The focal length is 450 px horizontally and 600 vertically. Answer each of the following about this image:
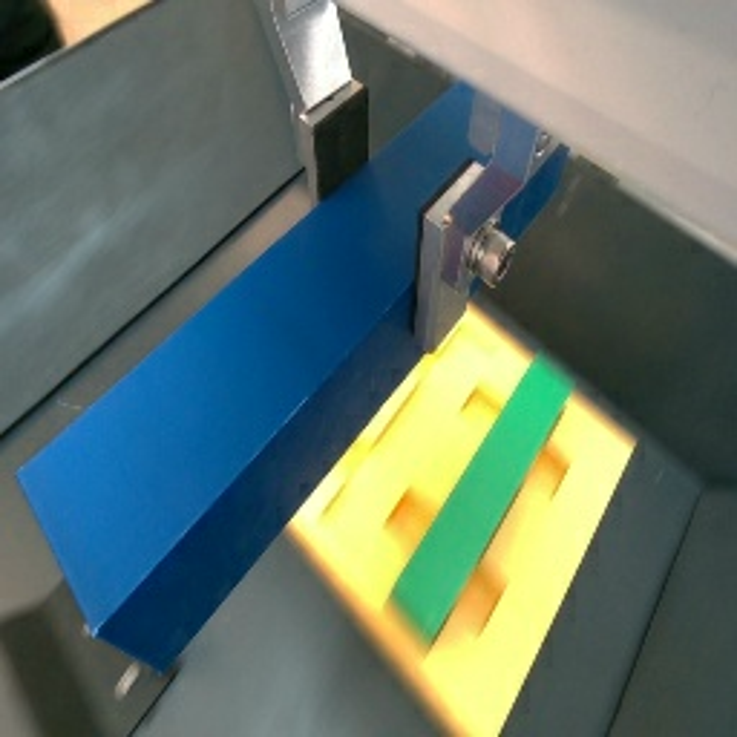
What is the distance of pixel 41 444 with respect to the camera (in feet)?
1.477

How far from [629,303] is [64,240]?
0.563m

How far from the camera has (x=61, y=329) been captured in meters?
0.473

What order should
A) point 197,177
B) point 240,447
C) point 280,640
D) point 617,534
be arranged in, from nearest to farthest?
point 240,447 → point 280,640 → point 617,534 → point 197,177

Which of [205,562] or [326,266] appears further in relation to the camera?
[326,266]

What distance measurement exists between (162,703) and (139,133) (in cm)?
44.0

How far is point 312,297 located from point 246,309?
1.9cm

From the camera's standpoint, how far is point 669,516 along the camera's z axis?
41.6 centimetres

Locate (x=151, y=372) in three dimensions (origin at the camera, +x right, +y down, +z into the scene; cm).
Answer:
(-5.5, 0.1, 11.7)

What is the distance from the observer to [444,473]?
0.377 m

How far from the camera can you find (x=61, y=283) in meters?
0.472

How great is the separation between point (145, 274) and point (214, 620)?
0.303 meters

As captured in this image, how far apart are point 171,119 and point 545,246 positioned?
43.3 cm

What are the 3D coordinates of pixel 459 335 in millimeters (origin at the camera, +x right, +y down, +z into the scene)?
(98, -24, 446)

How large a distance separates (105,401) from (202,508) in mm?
36

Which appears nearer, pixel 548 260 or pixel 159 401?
pixel 159 401

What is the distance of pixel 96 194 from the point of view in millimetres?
487

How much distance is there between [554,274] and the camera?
1.458 ft

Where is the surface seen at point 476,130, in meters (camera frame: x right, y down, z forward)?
(0.035, -0.053, 0.134)

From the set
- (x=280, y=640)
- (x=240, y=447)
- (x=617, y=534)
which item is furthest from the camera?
(x=617, y=534)

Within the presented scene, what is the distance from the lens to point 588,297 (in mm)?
427

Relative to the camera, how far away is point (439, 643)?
0.322 m

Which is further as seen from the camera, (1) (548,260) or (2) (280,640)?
(1) (548,260)
